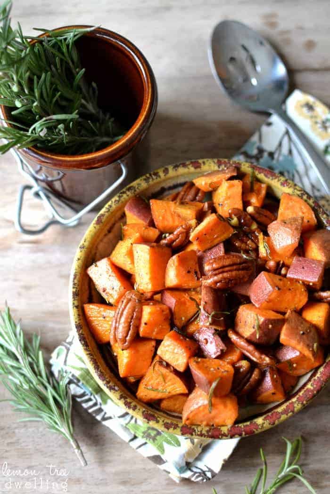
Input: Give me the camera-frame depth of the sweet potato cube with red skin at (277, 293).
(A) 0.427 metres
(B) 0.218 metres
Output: A
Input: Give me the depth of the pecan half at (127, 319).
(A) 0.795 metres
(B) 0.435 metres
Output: B
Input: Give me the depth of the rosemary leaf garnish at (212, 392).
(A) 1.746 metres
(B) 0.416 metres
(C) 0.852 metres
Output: B
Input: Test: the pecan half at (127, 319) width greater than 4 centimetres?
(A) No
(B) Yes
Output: A
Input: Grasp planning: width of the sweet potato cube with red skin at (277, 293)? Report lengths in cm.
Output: 1.9 centimetres
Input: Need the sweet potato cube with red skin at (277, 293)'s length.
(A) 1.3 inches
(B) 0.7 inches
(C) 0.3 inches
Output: A
